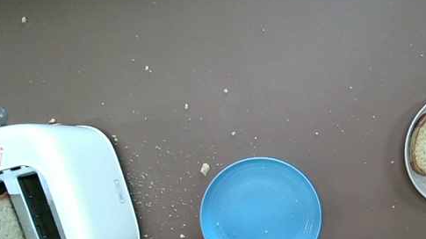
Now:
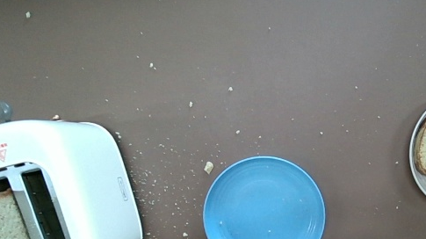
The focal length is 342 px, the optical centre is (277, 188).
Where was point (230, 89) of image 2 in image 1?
[225, 90]
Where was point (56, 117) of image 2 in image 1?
[52, 120]
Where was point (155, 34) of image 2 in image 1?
[150, 37]
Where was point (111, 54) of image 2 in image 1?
[107, 58]
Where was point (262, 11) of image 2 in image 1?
[256, 13]
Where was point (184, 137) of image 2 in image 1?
[180, 139]
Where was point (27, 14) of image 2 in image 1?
[23, 19]
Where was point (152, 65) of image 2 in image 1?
[147, 68]
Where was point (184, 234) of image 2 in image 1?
[182, 235]
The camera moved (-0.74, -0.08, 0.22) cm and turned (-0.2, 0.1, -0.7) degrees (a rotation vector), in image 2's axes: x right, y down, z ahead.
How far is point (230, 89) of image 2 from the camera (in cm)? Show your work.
Same point in image 1: (225, 90)
Lens distortion: small
Without the rotation = (225, 90) rotated by (0.2, -0.1, 0.7) degrees = (226, 88)
Shift in x = 226 - 230 = -4 px, too small to triangulate
Depth by eye ~ 54.7 cm
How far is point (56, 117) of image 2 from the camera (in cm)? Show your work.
Same point in image 1: (52, 120)
Lens distortion: small
Without the rotation = (52, 120) rotated by (0.2, -0.1, 0.7) degrees = (52, 116)
Shift in x = 52 - 56 = -4 px, too small to triangulate
Depth by eye ~ 54.6 cm
